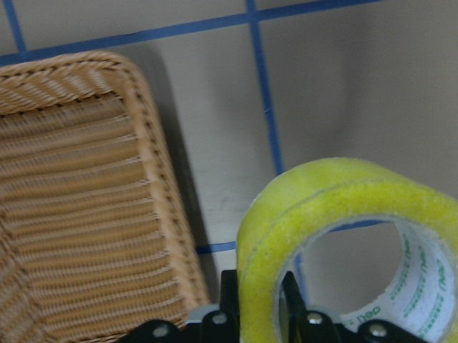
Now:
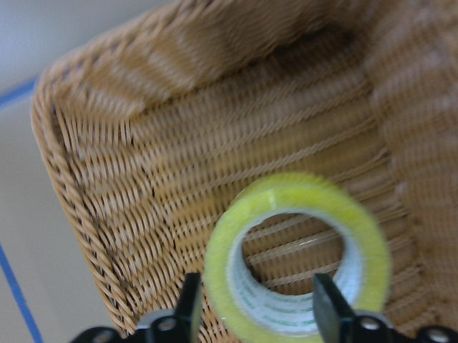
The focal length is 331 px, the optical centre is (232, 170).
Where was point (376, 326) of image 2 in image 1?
on the gripper
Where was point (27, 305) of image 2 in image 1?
out of view
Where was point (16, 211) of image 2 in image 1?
out of view
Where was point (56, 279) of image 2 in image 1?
out of view
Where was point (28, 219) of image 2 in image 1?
out of view
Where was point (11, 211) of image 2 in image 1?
out of view
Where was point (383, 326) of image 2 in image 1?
on the gripper
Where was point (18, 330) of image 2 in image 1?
out of view
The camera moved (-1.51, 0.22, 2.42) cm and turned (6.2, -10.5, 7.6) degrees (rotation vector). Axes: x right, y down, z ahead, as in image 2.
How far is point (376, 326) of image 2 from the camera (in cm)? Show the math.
In image 1: it moves with the camera, so can't triangulate
Depth ~ 11.9 cm
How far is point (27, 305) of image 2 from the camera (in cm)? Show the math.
In image 1: out of view, so can't triangulate
Depth ~ 32.7 cm
